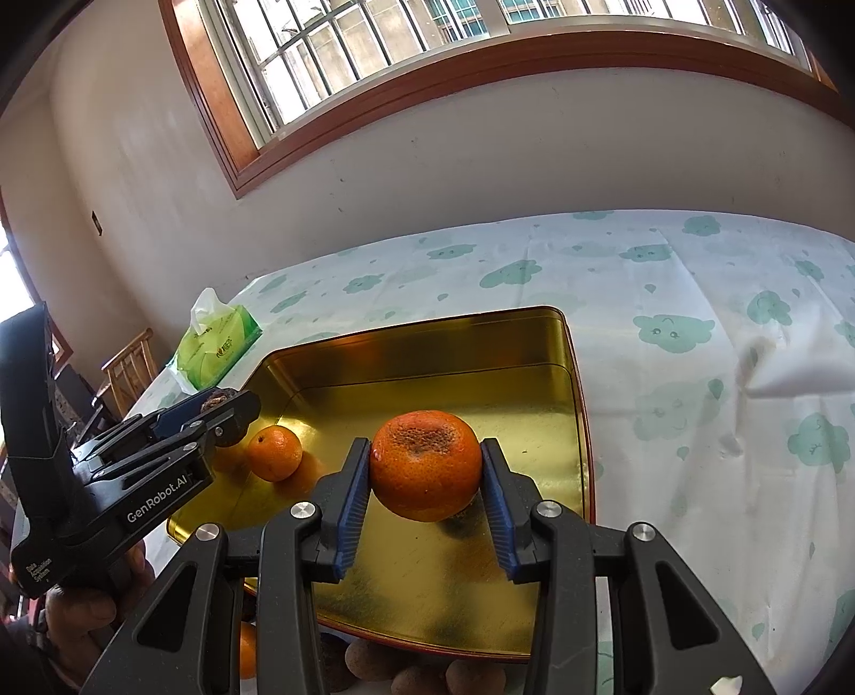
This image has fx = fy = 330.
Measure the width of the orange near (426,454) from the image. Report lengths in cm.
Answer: 4 cm
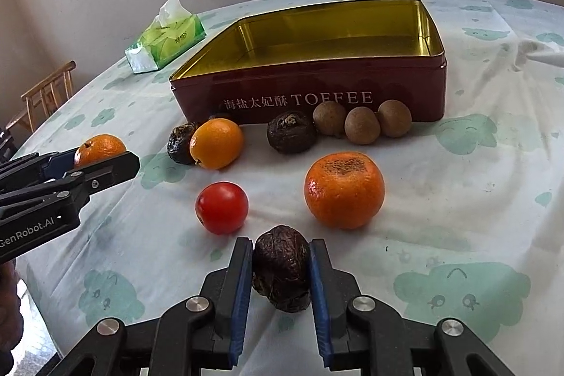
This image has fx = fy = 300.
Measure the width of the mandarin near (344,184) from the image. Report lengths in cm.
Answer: 4 cm
